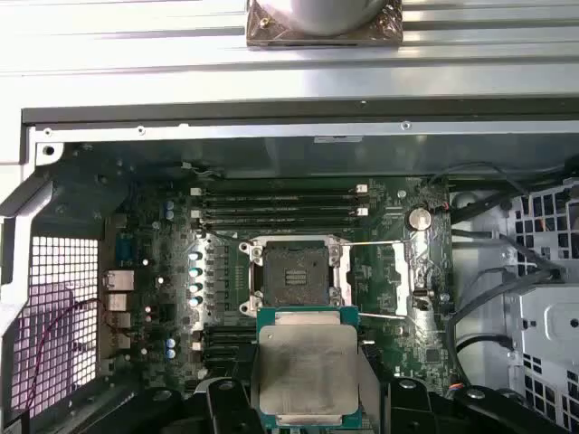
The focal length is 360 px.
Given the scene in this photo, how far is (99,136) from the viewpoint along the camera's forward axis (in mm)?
188

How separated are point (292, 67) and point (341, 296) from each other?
23.1 cm

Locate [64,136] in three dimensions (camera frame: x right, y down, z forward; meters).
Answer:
(-0.118, -0.045, 0.189)

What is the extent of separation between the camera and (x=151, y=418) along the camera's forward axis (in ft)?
0.30

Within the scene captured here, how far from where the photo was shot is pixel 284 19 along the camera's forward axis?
35.1 centimetres

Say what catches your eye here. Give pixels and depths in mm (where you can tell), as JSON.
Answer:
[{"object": "vent grille", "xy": [64, 304], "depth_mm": 251}, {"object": "black cables", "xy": [479, 297]}, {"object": "small flat silvery square chip", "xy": [308, 374], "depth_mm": 157}]

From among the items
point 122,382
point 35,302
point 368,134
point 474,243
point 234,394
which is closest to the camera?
point 234,394

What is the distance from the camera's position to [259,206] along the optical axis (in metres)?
0.33

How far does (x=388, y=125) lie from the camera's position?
185 mm

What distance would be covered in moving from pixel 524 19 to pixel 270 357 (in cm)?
41.6

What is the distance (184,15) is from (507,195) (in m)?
0.36

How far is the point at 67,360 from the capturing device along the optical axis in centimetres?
25.3

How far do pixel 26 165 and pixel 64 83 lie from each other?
22.0 centimetres

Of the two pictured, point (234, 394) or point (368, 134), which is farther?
point (368, 134)

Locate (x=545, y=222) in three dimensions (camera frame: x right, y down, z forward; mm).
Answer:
(213, 1, 292)

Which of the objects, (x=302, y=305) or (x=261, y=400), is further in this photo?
(x=302, y=305)

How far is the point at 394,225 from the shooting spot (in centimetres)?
32.9

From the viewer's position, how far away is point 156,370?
322 millimetres
